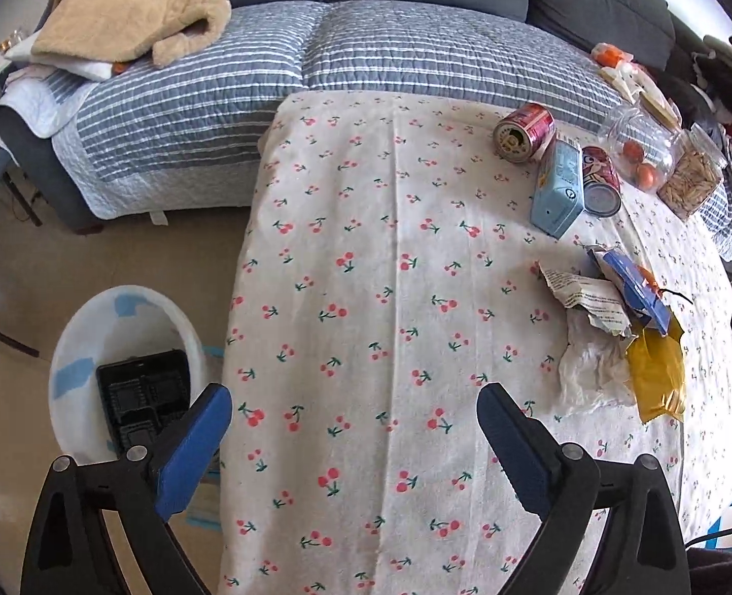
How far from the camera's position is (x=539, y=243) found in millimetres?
242

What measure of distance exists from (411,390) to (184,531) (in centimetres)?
51.5

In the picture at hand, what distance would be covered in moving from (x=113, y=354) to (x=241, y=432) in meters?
0.212

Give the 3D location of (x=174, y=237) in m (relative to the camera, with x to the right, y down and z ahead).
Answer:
(-0.435, -0.138, 0.604)

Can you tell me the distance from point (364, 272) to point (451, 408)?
110mm

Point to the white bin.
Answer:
[77,342]

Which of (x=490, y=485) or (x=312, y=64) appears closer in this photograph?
(x=490, y=485)

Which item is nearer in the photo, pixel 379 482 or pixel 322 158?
pixel 379 482

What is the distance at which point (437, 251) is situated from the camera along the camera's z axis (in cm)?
23.1

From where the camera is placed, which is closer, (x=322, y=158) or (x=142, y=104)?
(x=322, y=158)

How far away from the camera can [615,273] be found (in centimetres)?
18.8

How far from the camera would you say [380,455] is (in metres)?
0.165

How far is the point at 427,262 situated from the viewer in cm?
22.6

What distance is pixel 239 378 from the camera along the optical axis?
0.189m

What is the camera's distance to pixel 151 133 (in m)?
0.363

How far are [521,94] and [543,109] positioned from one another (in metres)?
0.101

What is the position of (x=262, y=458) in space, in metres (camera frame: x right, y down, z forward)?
(-0.063, 0.099, 0.165)

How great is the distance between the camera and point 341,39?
34.4 cm
